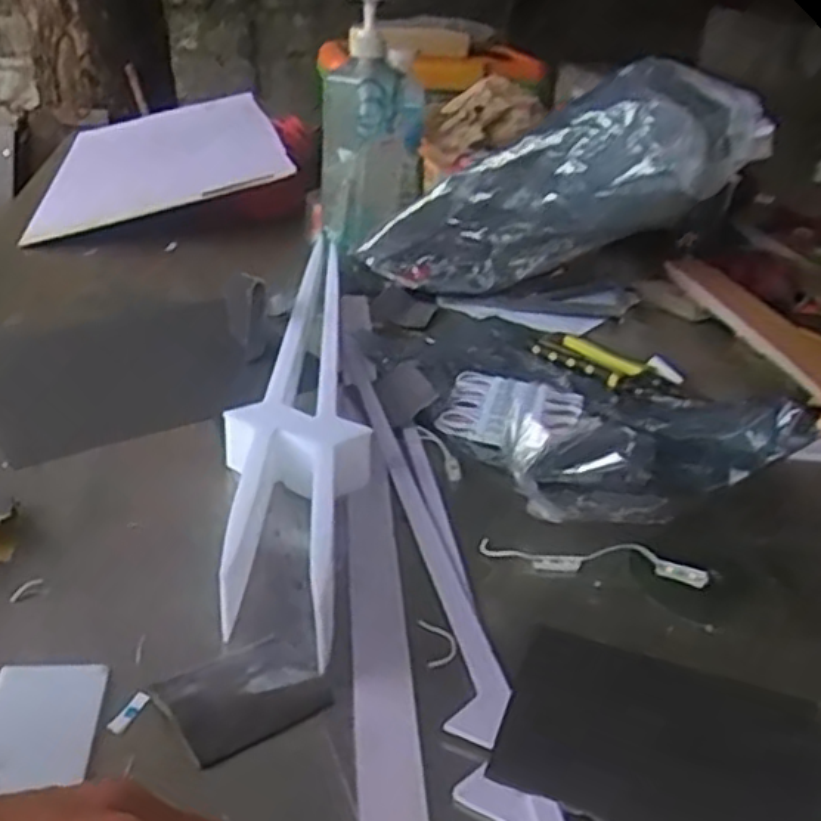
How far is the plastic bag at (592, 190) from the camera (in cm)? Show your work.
Edges: (410, 288), (735, 84)
True size ~ 32.6 cm
Size in pixels = sqrt((735 - 410)**2 + (288 - 84)**2) = 384 px
Focal length ~ 900 px
Depth = focal length * true size / size in pixels = 900 * 32.6 / 384 = 76.4 cm
